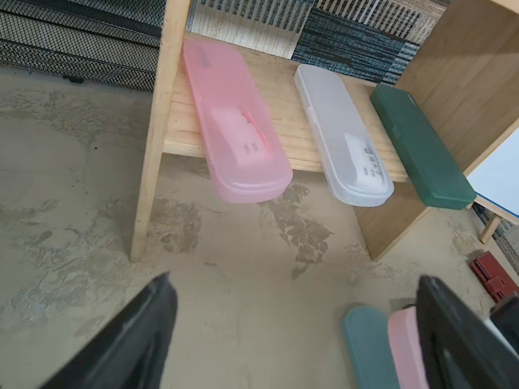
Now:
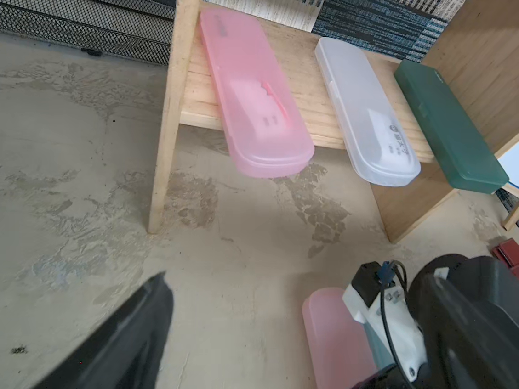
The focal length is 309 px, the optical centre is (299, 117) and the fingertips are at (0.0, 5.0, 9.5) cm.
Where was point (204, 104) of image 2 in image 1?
[187, 132]
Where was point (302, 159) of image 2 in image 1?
[281, 183]
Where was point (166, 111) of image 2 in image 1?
[149, 141]
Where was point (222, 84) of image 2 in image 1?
[204, 113]
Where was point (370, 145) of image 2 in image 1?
[346, 168]
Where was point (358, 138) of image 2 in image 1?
[335, 161]
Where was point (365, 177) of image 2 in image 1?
[342, 198]
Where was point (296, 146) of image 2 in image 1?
[275, 171]
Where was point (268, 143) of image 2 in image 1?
[248, 170]
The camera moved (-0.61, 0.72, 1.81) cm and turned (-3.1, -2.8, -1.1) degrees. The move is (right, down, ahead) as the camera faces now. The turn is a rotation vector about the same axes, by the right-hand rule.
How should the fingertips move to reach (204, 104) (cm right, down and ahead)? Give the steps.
In image 1: (187, 132)
Lens distortion: small, but non-square pixels can throw off triangulation
Estimated depth ≈ 28.2 cm
Right of the camera = (x − centre x) × depth ÷ focal length = (204 − 299) × 28.2 ÷ 309 = -8.7 cm
Down from the camera = (y − centre y) × depth ÷ focal length = (104 − 117) × 28.2 ÷ 309 = -1.2 cm
Offset = (right, down, depth) − fingertips = (-8.7, -1.2, 28.2) − (0.0, 5.0, 9.5) = (-8.7, -6.2, 18.7) cm
Would the fingertips close on that exact spot? no
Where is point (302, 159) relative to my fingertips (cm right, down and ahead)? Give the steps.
In image 1: (281, 183)
Lens distortion: small
Corrected for the turn = (281, 183) rotated by (3.1, 2.8, 1.1) degrees = (295, 165)
Shift in x = 295 − 302 = -7 px, too small to triangulate
Estimated depth ≈ 25.8 cm
Right of the camera ≈ 0.2 cm
Down from the camera ≈ 3.3 cm
Offset = (right, down, depth) − fingertips = (0.2, 3.3, 25.8) − (0.0, 5.0, 9.5) = (0.2, -1.7, 16.3) cm
Would the fingertips close on that exact spot? no
